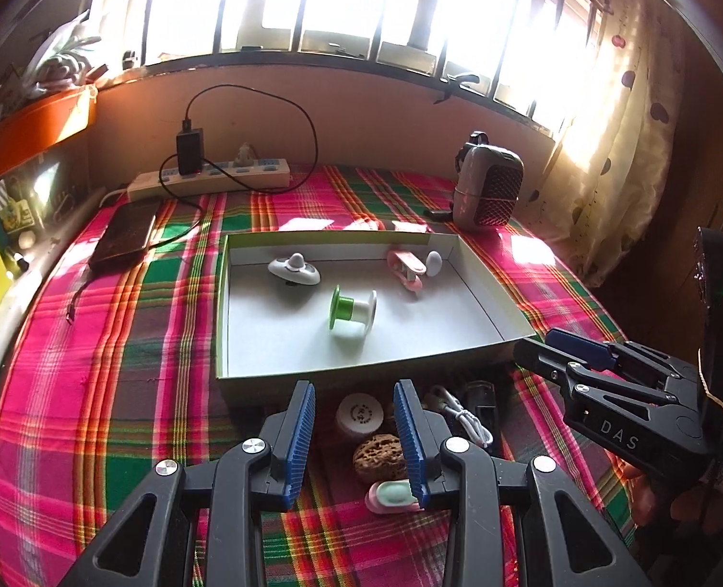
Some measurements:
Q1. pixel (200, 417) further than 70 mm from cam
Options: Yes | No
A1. Yes

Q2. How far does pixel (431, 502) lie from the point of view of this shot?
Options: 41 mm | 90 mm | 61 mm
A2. 61 mm

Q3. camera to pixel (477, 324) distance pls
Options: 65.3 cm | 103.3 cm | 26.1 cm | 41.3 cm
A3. 26.1 cm

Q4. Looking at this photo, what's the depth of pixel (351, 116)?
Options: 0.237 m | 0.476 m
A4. 0.476 m

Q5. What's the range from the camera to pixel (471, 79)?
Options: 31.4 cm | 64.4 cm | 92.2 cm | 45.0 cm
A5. 45.0 cm

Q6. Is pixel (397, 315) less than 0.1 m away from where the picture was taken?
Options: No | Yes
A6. No

